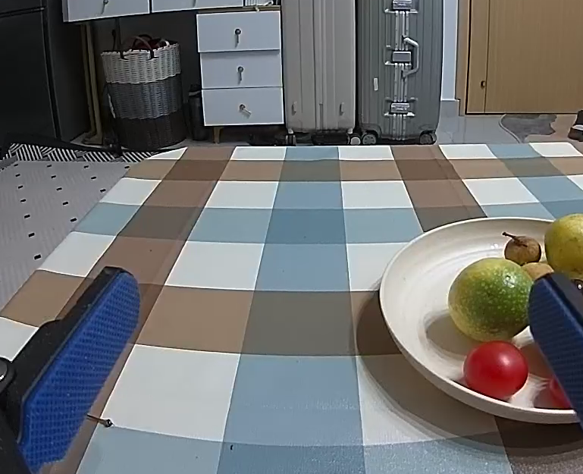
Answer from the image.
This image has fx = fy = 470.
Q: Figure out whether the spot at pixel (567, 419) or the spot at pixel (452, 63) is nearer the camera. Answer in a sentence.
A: That would be the spot at pixel (567, 419).
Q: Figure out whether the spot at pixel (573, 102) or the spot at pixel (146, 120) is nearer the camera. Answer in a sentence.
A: That would be the spot at pixel (146, 120).
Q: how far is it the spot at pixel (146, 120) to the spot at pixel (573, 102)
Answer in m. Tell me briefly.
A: Just about 2.30 m.
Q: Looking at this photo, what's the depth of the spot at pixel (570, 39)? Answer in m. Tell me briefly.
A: Roughly 2.07 m.
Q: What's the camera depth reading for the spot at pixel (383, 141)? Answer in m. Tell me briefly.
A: Roughly 1.89 m from the viewpoint.
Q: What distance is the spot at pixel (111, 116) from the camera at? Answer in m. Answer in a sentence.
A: Its depth is about 2.08 m.
